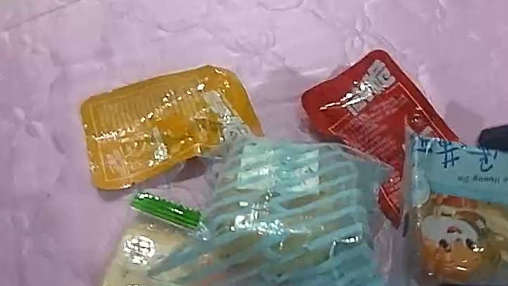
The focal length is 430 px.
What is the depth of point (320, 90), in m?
0.229
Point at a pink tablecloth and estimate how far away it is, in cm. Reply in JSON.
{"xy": [313, 2], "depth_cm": 27.9}
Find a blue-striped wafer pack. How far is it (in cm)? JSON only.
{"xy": [285, 240], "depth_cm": 14.2}
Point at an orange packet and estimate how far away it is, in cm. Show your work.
Location: (166, 125)
Endpoints: (86, 150), (248, 97)
Span in pixels = √((248 - 86)² + (150 - 97)²) = 170 px
Actual span ≈ 8.9 cm
Distance from the camera = focal length · actual span / span in pixels = 430 · 8.9 / 170 = 22.5 cm
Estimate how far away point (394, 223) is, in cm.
19.3
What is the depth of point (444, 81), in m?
0.244
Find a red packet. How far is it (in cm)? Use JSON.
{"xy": [369, 114], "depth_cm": 21.8}
